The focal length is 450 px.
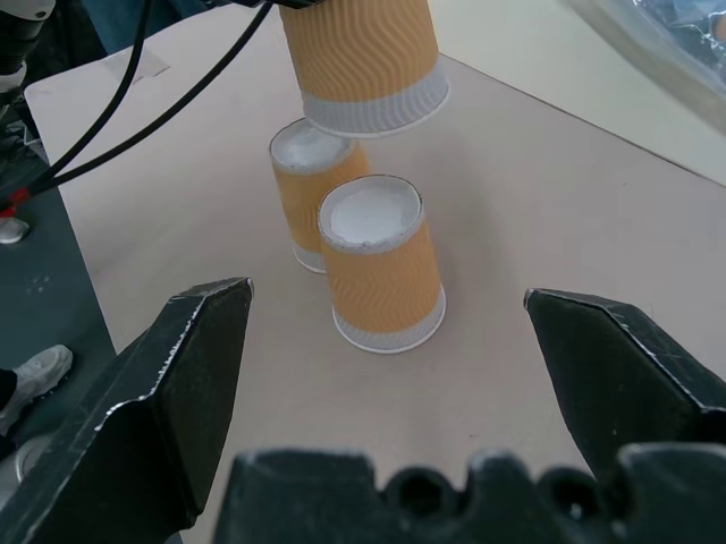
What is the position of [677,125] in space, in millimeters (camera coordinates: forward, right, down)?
(346, 253, -113)

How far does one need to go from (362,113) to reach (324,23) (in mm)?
39

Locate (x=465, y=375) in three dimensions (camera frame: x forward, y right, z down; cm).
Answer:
(24.9, 6.1, 5.9)

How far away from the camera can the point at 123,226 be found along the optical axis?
1.237 ft

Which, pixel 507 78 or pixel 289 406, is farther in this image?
pixel 507 78

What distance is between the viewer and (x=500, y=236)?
30.4cm

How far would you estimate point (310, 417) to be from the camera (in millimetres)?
249

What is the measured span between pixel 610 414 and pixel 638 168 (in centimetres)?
31.6

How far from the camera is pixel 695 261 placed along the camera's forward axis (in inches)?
10.59

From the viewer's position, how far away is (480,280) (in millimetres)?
285

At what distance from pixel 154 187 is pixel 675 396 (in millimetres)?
419

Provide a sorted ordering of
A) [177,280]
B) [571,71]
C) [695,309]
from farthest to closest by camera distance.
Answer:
[571,71] > [177,280] > [695,309]

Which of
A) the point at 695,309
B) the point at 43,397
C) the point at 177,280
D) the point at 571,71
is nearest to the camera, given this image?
the point at 695,309

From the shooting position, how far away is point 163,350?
0.063 metres

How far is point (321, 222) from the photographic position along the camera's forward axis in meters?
0.222

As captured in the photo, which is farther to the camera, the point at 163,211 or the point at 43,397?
the point at 43,397

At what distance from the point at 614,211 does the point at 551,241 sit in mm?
52

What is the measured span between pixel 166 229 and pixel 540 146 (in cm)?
31.0

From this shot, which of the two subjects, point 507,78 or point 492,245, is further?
point 507,78

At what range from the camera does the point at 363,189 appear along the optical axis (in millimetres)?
232

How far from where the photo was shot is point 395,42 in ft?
0.597

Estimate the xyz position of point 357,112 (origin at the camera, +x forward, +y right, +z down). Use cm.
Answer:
(20.0, 0.1, -7.0)

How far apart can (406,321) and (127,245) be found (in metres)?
0.248
